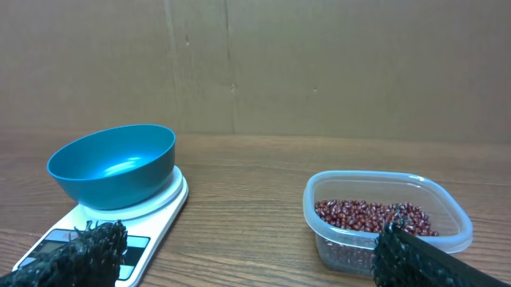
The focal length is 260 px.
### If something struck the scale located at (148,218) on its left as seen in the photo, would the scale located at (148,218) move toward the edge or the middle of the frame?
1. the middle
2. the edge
1. the middle

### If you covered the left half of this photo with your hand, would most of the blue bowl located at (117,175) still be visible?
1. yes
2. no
2. no

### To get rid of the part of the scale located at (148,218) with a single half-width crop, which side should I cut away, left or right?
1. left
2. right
1. left

